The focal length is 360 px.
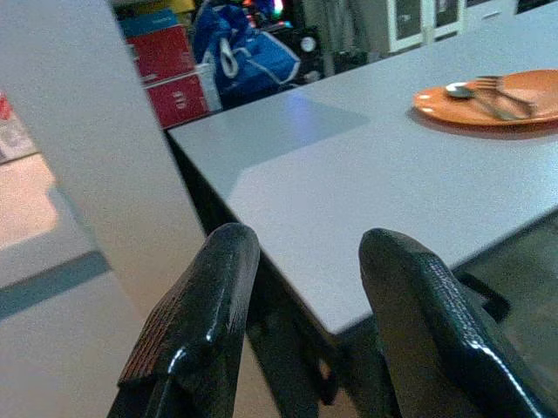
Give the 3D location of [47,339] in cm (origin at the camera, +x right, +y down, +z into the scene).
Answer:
(-23.5, 13.1, 35.5)

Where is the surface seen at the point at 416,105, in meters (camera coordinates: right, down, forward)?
(0.215, -0.165, 0.567)

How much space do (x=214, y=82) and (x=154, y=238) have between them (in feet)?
2.168

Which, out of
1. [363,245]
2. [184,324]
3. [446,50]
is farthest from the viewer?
[446,50]

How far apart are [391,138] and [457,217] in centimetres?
21.5

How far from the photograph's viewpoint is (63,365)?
0.375 m

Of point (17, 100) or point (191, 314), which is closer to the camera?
point (191, 314)

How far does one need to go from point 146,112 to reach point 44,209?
0.154m

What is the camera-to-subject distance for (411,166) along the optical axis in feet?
1.442

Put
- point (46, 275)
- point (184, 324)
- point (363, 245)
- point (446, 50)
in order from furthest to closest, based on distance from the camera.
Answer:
point (446, 50) > point (46, 275) > point (363, 245) > point (184, 324)

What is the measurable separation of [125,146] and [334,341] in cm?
22.9

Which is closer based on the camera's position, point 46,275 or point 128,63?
point 128,63

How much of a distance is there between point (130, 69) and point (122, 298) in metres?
0.224

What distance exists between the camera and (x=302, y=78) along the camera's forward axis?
1.054 meters

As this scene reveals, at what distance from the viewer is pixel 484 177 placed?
387 millimetres

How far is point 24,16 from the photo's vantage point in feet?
0.779

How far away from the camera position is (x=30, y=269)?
0.309m

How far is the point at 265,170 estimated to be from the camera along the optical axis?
52.6 centimetres

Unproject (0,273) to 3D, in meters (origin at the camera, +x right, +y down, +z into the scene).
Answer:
(-0.238, 0.054, 0.300)

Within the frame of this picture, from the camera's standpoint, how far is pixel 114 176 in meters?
0.304

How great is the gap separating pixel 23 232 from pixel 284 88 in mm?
845

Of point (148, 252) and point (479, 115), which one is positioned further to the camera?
point (479, 115)

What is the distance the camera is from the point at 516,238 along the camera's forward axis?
305 mm
